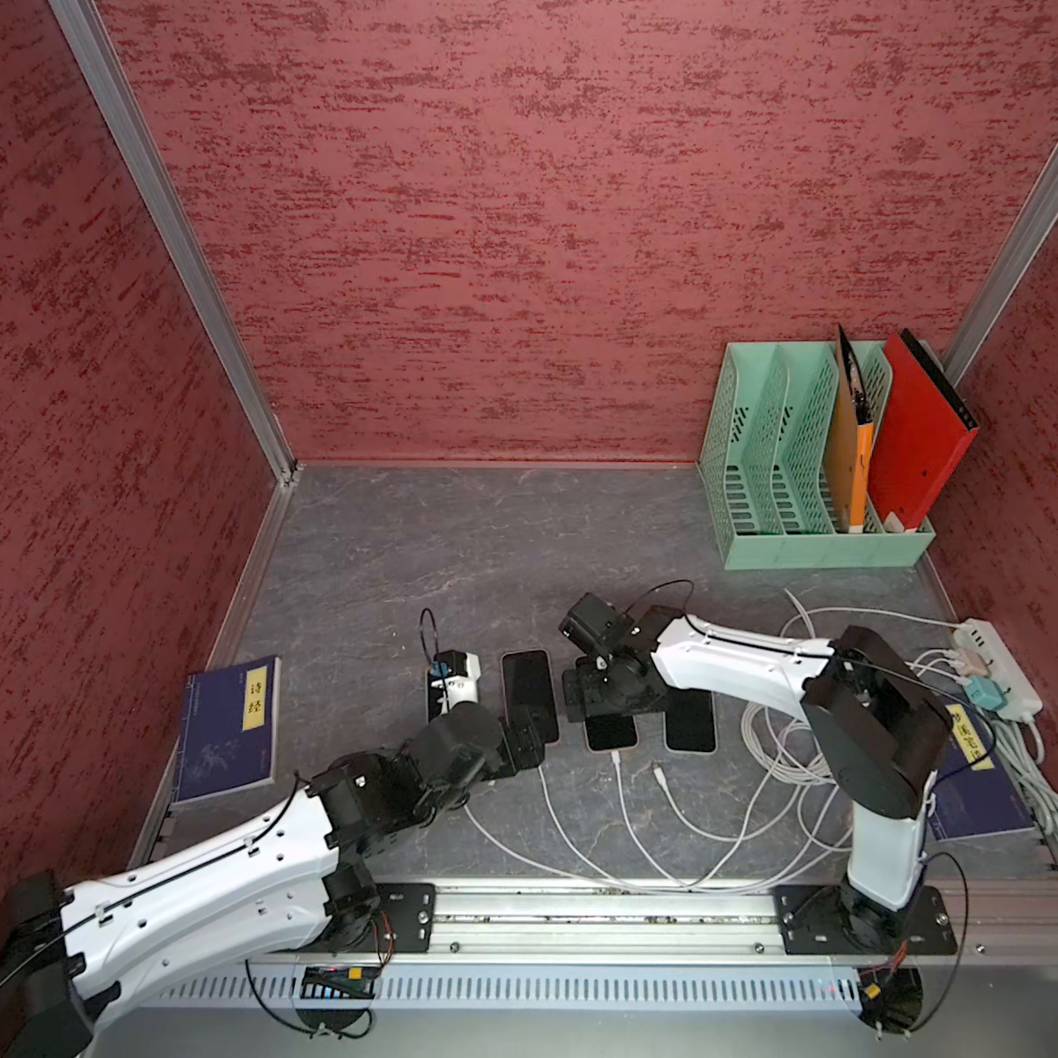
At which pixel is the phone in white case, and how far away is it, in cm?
(684, 733), 90.9 cm
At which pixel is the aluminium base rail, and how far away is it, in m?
(503, 942), 0.748 m
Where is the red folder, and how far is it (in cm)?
(908, 472), 95.0 cm
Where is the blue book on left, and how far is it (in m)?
(229, 725), 0.887 m
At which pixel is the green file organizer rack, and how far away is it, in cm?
(772, 480), 117.5 cm
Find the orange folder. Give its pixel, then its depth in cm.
(853, 461), 91.3 cm
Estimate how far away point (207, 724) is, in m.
0.89
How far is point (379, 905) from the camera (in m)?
0.67
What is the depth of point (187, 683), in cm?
93.8
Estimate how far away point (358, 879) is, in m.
0.67
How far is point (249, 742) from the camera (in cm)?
88.2
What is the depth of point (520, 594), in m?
1.05
